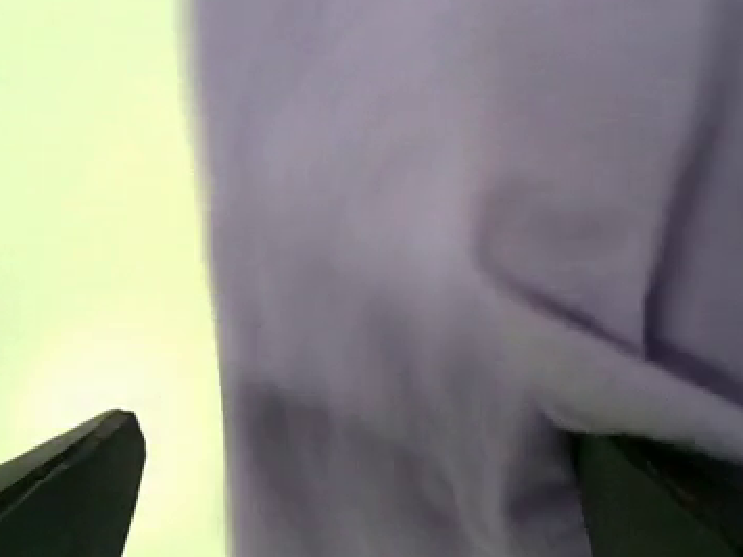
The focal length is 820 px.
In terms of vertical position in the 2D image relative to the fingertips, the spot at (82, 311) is further up.
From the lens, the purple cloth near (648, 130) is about 4.9 inches away.
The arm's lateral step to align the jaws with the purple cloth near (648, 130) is 1.8 inches to the right.
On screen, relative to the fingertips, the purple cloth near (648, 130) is higher.
